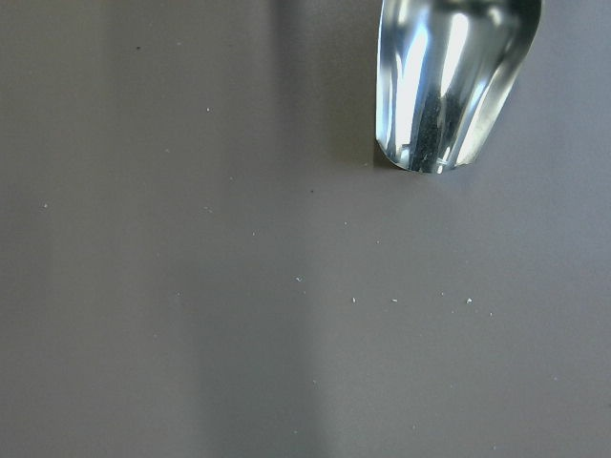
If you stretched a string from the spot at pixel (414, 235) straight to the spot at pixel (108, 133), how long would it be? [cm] 23.6 centimeters
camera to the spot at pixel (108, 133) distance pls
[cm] 32.8 centimeters
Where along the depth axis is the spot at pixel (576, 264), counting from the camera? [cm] 30.3 centimeters
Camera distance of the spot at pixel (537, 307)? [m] 0.305 meters
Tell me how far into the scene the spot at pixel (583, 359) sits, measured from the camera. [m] 0.303 meters
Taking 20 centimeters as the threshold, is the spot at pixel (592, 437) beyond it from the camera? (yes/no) Yes
